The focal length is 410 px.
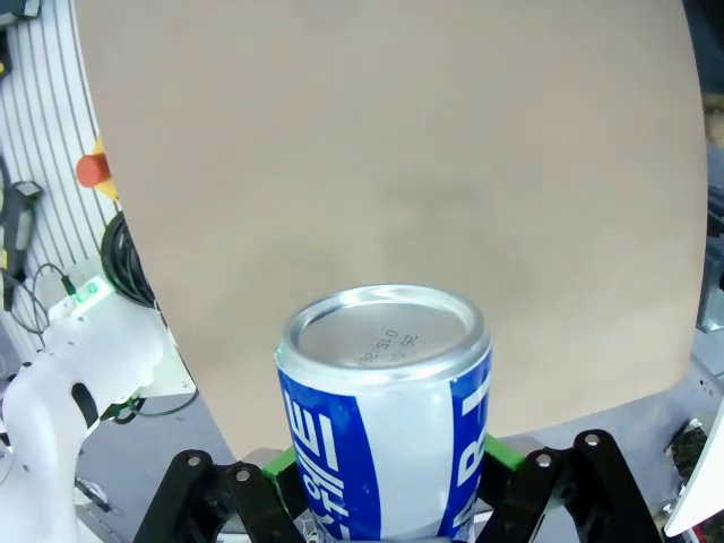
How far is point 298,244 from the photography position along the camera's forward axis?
369 mm

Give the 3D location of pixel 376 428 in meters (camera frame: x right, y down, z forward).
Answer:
(0.005, 0.030, 0.081)

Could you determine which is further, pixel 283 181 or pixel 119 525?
pixel 119 525

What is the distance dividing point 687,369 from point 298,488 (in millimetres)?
493

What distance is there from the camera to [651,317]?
344mm

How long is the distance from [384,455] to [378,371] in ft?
0.06

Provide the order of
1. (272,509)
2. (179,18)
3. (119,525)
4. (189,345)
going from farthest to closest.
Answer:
(119,525), (189,345), (179,18), (272,509)

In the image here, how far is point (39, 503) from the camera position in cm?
25.9

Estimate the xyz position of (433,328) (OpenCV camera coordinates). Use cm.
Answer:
(2.0, 1.1, 9.5)

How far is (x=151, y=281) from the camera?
0.41m

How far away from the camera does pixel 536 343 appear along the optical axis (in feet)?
1.23

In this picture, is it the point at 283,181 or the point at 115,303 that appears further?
the point at 115,303

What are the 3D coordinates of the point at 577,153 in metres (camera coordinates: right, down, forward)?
(0.191, -0.109, 0.296)

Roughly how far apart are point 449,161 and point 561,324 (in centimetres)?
19.1

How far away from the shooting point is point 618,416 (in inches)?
60.20

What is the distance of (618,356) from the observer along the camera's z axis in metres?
0.37

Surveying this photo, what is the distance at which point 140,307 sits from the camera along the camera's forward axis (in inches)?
20.18

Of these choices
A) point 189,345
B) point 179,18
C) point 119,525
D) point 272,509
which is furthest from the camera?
point 119,525

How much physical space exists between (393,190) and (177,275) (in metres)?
0.24

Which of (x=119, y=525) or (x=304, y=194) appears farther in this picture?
(x=119, y=525)

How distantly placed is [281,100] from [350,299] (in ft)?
0.87

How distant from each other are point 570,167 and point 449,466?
0.30m

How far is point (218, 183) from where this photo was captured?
35.7 centimetres
